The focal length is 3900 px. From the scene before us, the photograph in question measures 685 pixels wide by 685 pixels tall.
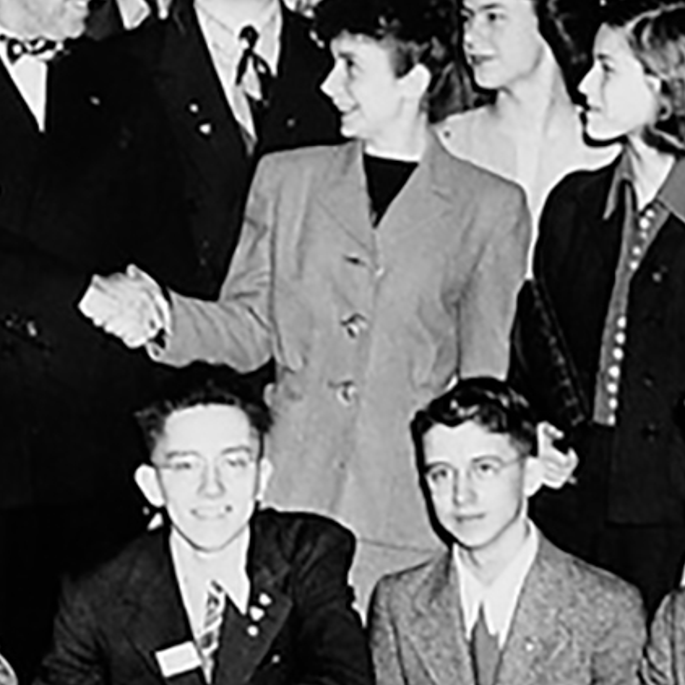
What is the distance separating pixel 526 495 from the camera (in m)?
5.17

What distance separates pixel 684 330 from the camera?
5246 mm

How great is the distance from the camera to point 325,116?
18.1 feet

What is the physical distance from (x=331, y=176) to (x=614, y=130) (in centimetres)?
39

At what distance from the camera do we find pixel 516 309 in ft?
17.8

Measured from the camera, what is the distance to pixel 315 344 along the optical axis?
5341mm

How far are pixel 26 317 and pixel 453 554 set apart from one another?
26.4 inches

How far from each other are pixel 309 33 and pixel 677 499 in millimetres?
882

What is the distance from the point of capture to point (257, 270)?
5.39 m

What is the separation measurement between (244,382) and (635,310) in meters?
0.54

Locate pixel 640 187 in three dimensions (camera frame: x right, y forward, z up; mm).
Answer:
(403, 5295, 210)

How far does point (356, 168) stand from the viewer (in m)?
5.34

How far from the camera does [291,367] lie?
536cm

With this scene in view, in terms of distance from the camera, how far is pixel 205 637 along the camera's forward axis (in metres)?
5.15

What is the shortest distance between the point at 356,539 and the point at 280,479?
14 cm

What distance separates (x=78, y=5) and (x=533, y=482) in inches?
35.2

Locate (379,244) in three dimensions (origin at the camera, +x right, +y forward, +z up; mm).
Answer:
(50, 5316, 134)

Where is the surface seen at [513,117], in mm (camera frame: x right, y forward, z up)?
(243, 5548, 319)
